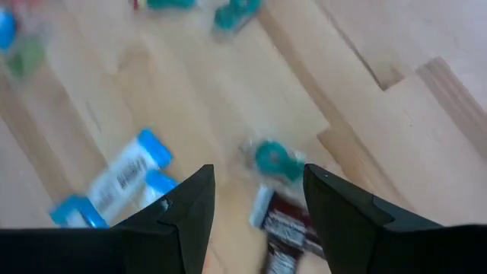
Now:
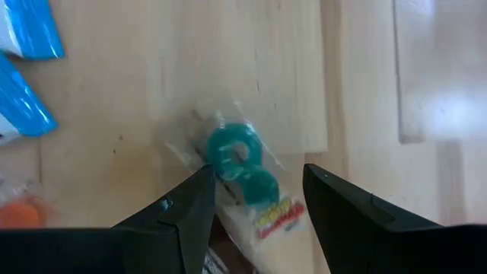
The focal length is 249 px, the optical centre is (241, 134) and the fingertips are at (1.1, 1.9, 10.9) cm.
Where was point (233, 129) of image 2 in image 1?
[262, 145]
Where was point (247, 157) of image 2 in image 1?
[279, 157]
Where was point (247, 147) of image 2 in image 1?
[276, 152]
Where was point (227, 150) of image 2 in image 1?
[266, 159]
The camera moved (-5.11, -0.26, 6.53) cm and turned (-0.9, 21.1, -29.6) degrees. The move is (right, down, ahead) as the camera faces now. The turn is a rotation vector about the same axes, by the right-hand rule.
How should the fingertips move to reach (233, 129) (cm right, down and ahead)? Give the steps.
Match in image 1: (262, 145)
Lens distortion: small
Corrected for the turn = (262, 145) rotated by (0.9, -21.1, 29.6) degrees = (165, 127)
Shift in x = 165 - 233 = -68 px
Pixels from centre = 165 - 241 = -76 px
Depth = (focal length * move right - pixels from centre * move ahead) / shift = (249 * (-5.11) - (-76) * 6.53) / (-68) = (-1272.39 - (-496.28)) / (-68) = -776.11 / (-68) = 11.4 cm
Right of the camera = (x - centre x) * depth / focal length = (233 - 241) * 11.4 / 249 = -0.4 cm
Down from the camera = (y - centre y) * depth / focal length = (129 - 134) * 11.4 / 249 = -0.2 cm
From the fingertips = (right, down, depth) - fingertips = (-0.4, -0.2, 11.4) - (1.1, 1.9, 10.9) = (-1.5, -2.1, 0.5) cm
If I closed now, would that point be between the fingertips? no
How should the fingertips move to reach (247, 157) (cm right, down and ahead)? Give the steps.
Match in image 1: (279, 157)
Lens distortion: small
Corrected for the turn = (279, 157) rotated by (0.9, -21.1, 29.6) degrees = (174, 146)
Shift in x = 174 - 247 = -73 px
Pixels from centre = 174 - 241 = -67 px
Depth = (focal length * move right - pixels from centre * move ahead) / shift = (249 * (-5.11) - (-67) * 6.53) / (-73) = (-1272.39 - (-437.51)) / (-73) = -834.88 / (-73) = 11.4 cm
Right of the camera = (x - centre x) * depth / focal length = (247 - 241) * 11.4 / 249 = 0.3 cm
Down from the camera = (y - centre y) * depth / focal length = (157 - 134) * 11.4 / 249 = 1.1 cm
From the fingertips = (right, down, depth) - fingertips = (0.3, 1.1, 11.4) - (1.1, 1.9, 10.9) = (-0.8, -0.8, 0.5) cm
If I closed now, would that point be between the fingertips? maybe
